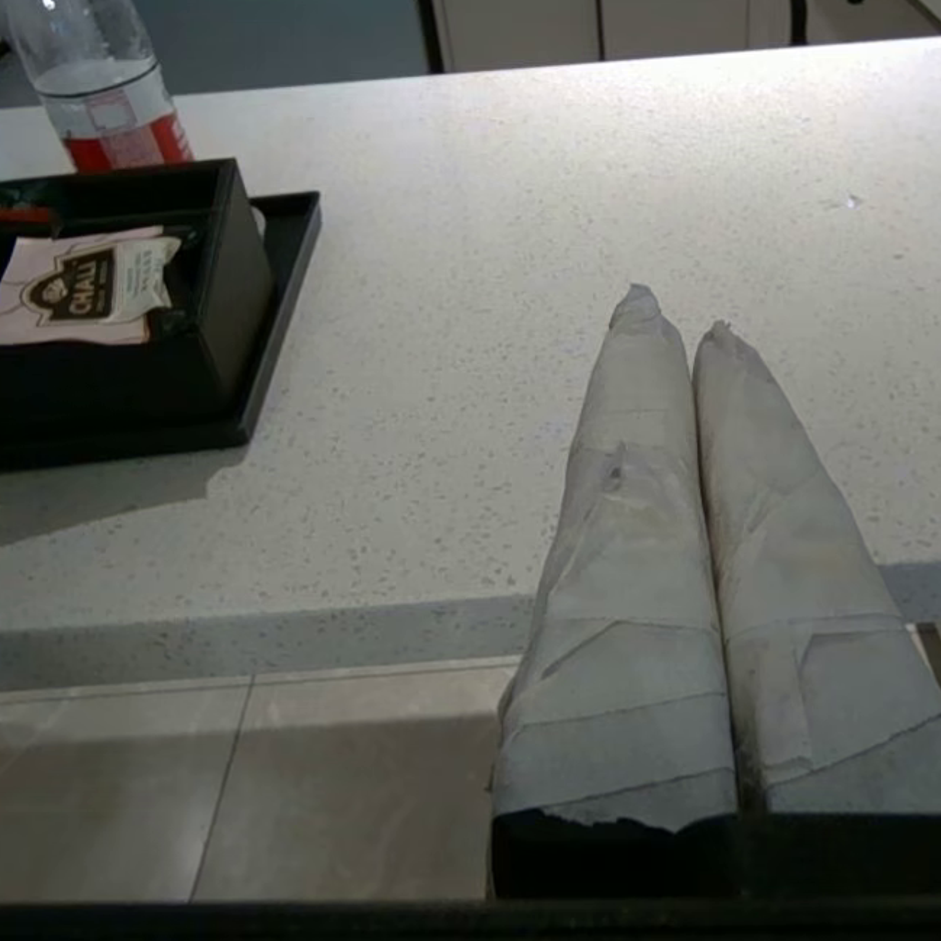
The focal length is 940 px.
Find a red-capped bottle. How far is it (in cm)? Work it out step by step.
Position in the image: (73, 25)
Edges: (22, 61), (133, 6)
Span in pixels = sqrt((133 - 22)**2 + (61 - 6)**2) = 124 px
True span ~ 6.4 cm
Distance from the camera = focal length * true span / span in pixels = 940 * 6.4 / 124 = 48.5 cm
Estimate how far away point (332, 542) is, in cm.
39.3
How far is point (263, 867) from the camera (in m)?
1.224
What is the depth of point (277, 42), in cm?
200.8
